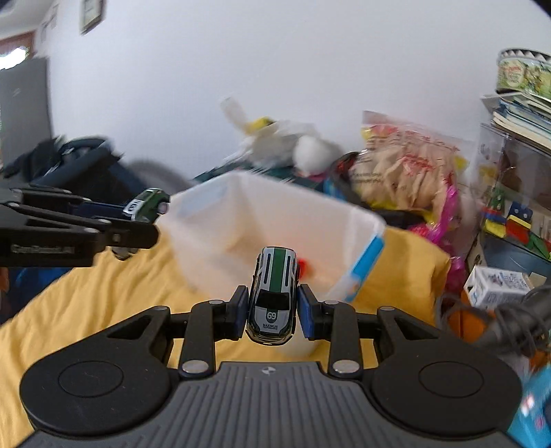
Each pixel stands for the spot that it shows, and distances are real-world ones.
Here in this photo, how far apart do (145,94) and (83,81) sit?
699 mm

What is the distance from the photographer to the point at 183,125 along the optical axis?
0.85 meters

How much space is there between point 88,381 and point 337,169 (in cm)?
54.1

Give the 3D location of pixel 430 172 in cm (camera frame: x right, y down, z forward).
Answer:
(28.1, -10.7, 39.0)

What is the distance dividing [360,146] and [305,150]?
154 mm

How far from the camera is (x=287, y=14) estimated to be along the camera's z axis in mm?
495

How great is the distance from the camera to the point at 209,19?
22.78 inches

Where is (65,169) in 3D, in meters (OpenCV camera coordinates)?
(-0.536, -0.162, 0.488)

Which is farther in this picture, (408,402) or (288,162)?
(288,162)

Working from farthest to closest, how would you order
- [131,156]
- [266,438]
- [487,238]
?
1. [131,156]
2. [487,238]
3. [266,438]

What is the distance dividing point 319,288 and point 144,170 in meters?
1.04

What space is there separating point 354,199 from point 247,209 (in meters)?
0.20

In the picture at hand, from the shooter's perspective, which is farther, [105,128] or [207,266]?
[105,128]

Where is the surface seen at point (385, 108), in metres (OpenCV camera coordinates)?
(0.268, -0.294, 0.518)

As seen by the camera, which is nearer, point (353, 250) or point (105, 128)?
point (353, 250)

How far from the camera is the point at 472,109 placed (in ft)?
1.32

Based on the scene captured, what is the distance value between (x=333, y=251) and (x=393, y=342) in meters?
0.32

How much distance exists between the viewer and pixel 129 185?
742 mm

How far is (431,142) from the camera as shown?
1.454ft

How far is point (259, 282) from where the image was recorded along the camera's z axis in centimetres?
13.4

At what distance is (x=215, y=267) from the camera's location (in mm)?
290

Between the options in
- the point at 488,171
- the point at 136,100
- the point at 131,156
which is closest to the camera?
the point at 488,171

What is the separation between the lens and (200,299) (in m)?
0.37
